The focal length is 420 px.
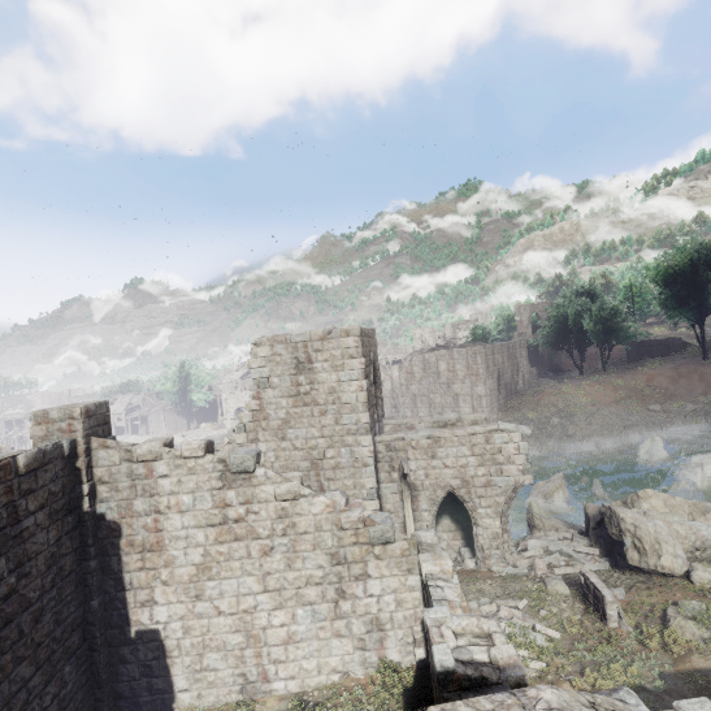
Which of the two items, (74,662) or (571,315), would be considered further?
(571,315)

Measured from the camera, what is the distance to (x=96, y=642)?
1117cm

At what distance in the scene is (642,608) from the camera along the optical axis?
38.7ft

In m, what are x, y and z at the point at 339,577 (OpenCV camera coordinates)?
(-0.40, 6.03, 11.47)

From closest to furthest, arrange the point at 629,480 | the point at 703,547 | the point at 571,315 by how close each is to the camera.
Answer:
the point at 703,547 < the point at 629,480 < the point at 571,315

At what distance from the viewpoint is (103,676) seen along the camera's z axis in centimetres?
1122

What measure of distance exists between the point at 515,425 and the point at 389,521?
7432 millimetres

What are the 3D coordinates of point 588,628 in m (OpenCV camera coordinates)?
(6.48, 7.59, 11.57)

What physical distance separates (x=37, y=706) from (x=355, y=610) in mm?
7225

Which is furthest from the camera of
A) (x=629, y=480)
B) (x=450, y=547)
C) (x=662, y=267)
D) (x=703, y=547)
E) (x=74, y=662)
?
(x=662, y=267)

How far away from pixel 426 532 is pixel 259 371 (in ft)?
28.3

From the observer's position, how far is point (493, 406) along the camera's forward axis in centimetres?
4315

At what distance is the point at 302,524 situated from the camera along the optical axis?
11.5 metres

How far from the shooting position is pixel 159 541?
37.5ft

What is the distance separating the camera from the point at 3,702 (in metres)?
8.66

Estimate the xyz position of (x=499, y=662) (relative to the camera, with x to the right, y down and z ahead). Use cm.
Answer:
(227, 482, 660)

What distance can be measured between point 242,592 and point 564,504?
21346 millimetres

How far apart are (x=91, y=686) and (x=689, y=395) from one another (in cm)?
4673

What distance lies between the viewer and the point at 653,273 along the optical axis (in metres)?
40.2

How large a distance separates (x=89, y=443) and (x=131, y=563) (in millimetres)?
3389

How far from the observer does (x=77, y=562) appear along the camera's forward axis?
1103cm

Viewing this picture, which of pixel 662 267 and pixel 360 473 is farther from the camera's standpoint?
pixel 662 267

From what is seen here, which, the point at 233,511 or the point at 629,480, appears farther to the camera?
the point at 629,480
